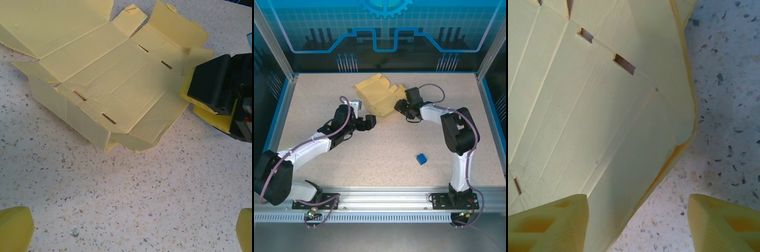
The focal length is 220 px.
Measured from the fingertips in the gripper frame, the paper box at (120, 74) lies 2.0 centimetres to the left, 0.9 centimetres up and 24.7 centimetres forward.
